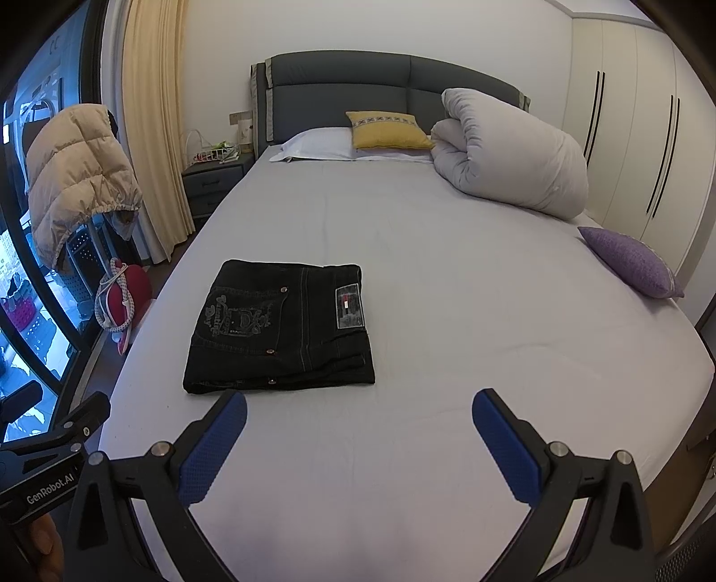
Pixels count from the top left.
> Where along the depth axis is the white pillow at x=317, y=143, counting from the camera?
114.7cm.
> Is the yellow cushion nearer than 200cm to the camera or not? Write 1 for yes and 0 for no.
1
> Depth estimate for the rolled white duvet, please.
69.6cm.
